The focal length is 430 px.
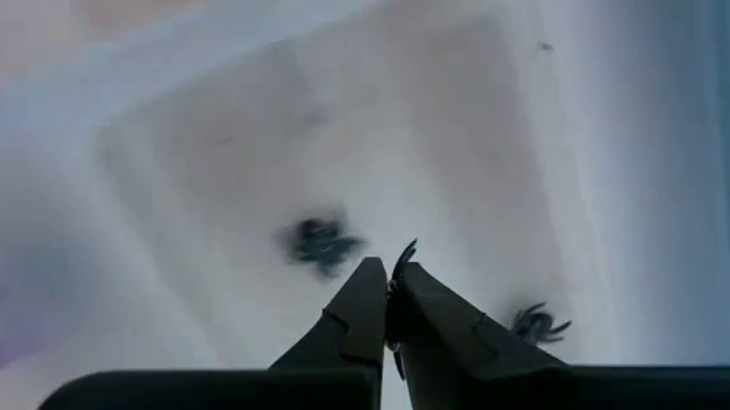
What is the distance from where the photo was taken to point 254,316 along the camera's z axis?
17.0cm

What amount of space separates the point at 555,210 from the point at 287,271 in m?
0.110

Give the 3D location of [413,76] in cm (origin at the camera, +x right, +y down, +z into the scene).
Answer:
(1.7, -4.5, 15.1)

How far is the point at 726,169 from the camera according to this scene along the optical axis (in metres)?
0.180

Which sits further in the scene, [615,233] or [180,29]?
[615,233]

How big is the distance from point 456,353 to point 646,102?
0.504 feet

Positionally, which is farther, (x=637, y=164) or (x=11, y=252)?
(x=637, y=164)

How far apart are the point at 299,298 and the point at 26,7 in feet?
0.433

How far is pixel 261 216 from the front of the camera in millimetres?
158

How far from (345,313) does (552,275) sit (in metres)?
0.138

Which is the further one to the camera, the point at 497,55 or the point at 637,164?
the point at 637,164

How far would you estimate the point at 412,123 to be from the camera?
15.6 cm

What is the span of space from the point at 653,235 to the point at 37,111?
0.793ft

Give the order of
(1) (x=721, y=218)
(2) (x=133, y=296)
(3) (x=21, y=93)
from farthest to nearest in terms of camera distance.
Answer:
(1) (x=721, y=218)
(2) (x=133, y=296)
(3) (x=21, y=93)

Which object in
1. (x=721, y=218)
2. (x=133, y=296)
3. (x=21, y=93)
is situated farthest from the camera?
(x=721, y=218)

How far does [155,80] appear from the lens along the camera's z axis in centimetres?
14.1

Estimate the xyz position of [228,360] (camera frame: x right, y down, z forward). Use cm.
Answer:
(-5.7, 6.5, 17.5)

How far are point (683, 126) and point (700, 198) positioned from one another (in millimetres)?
35

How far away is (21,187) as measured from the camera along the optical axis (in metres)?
0.145

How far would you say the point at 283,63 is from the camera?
0.144 meters

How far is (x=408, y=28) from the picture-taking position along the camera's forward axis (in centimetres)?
14.6

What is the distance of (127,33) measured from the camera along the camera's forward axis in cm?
13.6

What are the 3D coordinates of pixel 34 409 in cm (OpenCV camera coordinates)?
(-13.6, 8.4, 17.0)
